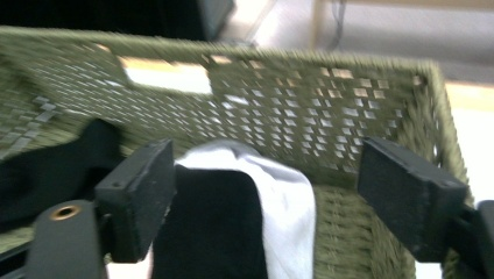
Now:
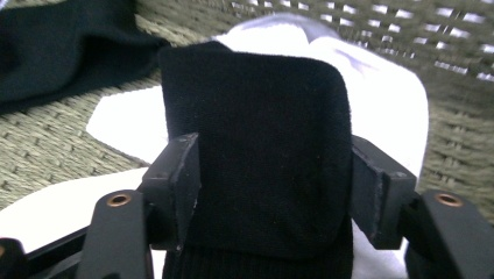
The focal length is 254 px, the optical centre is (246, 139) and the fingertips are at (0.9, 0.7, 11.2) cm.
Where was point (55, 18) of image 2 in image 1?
[63, 153]
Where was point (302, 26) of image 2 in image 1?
[234, 149]
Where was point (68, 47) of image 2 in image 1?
[73, 174]
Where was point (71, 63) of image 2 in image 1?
[75, 186]
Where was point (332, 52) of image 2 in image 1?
[252, 164]
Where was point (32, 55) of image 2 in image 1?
[43, 182]
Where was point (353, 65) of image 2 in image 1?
[266, 171]
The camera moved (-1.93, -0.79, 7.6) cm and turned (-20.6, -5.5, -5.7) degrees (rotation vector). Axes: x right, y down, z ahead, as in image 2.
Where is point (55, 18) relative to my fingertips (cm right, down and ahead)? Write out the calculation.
Match in image 1: (63, 153)
Lens distortion: small
With the camera's turn undone = (63, 153) rotated by (20.6, 5.5, 5.7) degrees = (93, 44)
Parallax in x = 93 - 55 = 38 px
Pixels from centre = 93 - 246 = -153 px
Depth = (focal length * move right - pixels from centre * move ahead) / parallax = (254 * (-1.93) - (-153) * 7.6) / 38 = (-490.22 - (-1162.8)) / 38 = 672.58 / 38 = 17.7 cm
Right of the camera: about -13.5 cm
Down from the camera: about -8.5 cm
From the fingertips = (right, down, depth) - fingertips = (-13.5, -8.5, 17.7) - (0.9, 0.7, 11.2) = (-14.4, -9.2, 6.5) cm
Between the fingers? no
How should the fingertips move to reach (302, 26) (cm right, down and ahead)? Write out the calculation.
Match in image 1: (234, 149)
Lens distortion: small
With the camera's turn undone = (234, 149) rotated by (20.6, 5.5, 5.7) degrees = (262, 55)
Parallax in x = 262 - 302 = -40 px
Pixels from centre = 262 - 246 = 16 px
Depth = (focal length * move right - pixels from centre * move ahead) / parallax = (254 * (-1.93) - 16 * 7.6) / (-40) = (-490.22 - 121.6) / (-40) = -611.82 / (-40) = 15.3 cm
Right of the camera = (x - centre x) * depth / focal length = (302 - 246) * 15.3 / 254 = 3.4 cm
Down from the camera = (y - centre y) * depth / focal length = (26 - 139) * 15.3 / 254 = -6.8 cm
From the fingertips = (right, down, depth) - fingertips = (3.4, -6.8, 15.3) - (0.9, 0.7, 11.2) = (2.5, -7.5, 4.1) cm
Between the fingers? no
